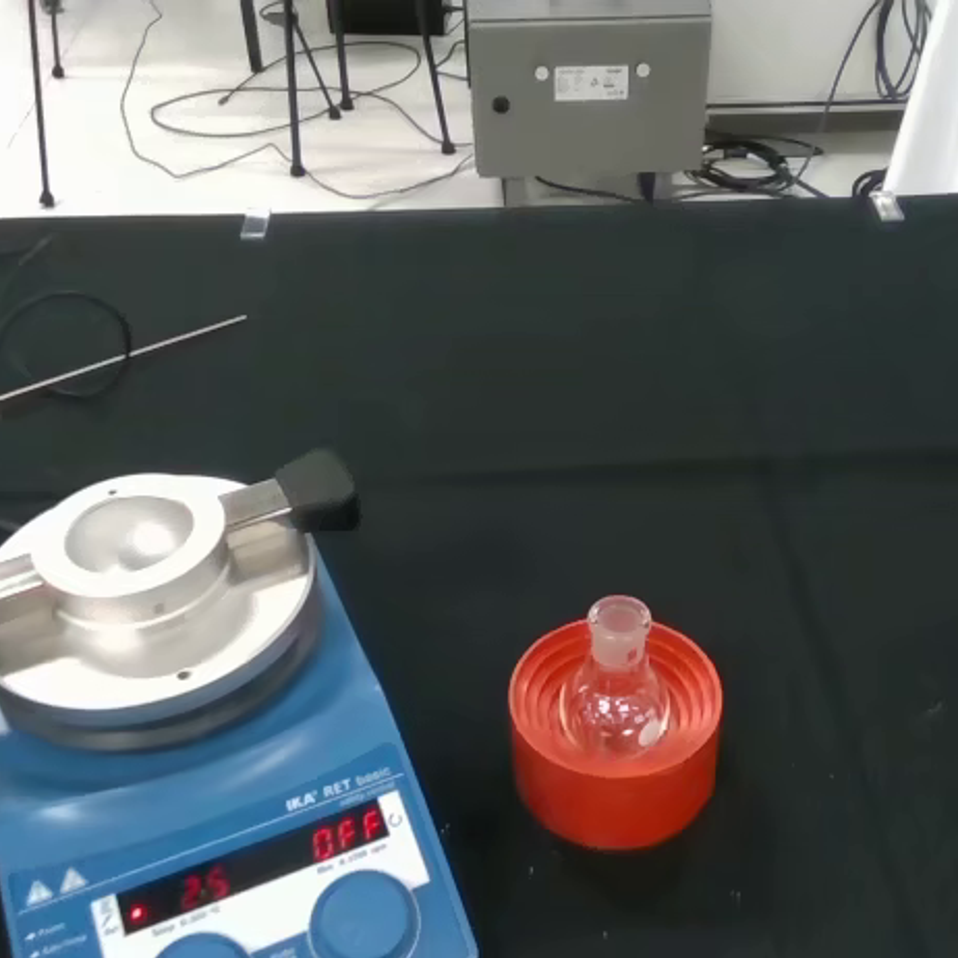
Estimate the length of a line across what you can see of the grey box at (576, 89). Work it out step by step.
True size: about 42.6 cm
Opposite edges: (473, 89), (706, 89)
Size in pixels = 706 - 473 = 233 px
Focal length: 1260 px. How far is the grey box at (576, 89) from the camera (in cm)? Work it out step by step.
Distance = focal length * true size / size in pixels = 1260 * 42.6 / 233 = 230.4 cm
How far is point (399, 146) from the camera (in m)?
2.758
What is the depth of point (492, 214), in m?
0.998
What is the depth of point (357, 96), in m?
2.948
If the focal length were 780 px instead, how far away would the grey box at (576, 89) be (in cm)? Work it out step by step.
Distance = focal length * true size / size in pixels = 780 * 42.6 / 233 = 142.6 cm
